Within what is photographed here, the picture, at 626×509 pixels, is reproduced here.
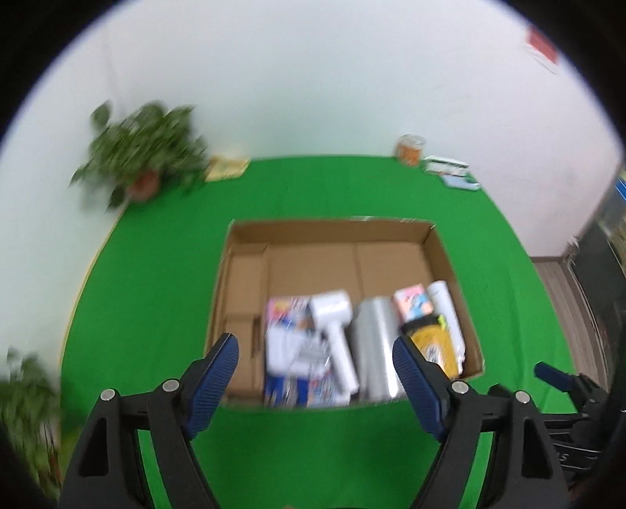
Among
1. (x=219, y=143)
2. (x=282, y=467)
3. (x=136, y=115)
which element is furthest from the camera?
(x=219, y=143)

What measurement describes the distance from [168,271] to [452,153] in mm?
1061

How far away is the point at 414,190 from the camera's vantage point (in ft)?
2.254

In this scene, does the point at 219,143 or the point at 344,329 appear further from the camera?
the point at 219,143

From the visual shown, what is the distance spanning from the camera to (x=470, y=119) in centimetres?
64.1

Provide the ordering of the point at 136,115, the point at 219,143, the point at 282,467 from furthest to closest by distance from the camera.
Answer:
the point at 219,143 > the point at 136,115 > the point at 282,467

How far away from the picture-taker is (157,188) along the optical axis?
677 millimetres

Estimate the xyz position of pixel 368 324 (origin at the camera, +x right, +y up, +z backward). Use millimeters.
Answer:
(86, -86, -365)

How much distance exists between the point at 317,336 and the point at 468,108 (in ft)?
3.074

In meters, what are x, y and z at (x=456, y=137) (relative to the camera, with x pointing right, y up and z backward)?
(0.554, 0.515, -0.714)

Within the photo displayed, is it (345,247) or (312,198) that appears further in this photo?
(312,198)

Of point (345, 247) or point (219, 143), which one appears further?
point (219, 143)

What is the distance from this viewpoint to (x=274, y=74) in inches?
21.73

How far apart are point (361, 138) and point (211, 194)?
543 mm

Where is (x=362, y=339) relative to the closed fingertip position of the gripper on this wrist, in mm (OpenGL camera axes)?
(76, -74, -227)

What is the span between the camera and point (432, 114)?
0.652 m

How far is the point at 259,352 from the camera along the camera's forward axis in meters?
0.361

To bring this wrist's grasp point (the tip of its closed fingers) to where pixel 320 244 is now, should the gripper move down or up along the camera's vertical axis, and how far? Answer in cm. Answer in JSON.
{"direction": "up", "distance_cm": 9.0}

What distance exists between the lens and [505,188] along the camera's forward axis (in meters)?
0.883

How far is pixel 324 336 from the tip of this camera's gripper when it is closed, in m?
0.258

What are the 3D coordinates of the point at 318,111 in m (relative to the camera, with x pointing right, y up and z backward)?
(0.015, 0.518, -0.665)

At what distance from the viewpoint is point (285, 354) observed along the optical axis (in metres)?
0.353

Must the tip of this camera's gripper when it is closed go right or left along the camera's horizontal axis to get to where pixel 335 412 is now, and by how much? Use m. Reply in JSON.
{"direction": "right", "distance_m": 0.035}

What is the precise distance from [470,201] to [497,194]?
0.486 metres

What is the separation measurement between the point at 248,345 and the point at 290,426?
151mm

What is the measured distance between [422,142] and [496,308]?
0.626 meters

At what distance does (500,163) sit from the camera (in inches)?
30.54
